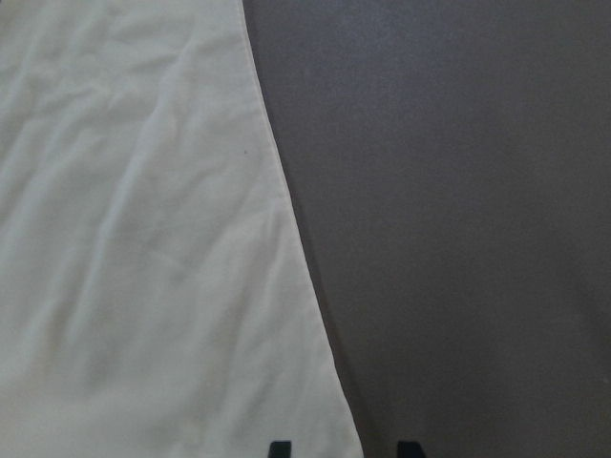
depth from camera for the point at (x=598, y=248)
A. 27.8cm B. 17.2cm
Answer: B
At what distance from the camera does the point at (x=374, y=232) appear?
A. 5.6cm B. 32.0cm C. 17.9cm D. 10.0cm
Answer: C
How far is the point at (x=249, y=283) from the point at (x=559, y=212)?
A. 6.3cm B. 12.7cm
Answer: B
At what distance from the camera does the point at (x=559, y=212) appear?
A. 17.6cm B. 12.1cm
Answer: A
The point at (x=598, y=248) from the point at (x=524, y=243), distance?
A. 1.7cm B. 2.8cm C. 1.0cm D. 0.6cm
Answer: B
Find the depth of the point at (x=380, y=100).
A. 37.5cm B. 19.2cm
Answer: B
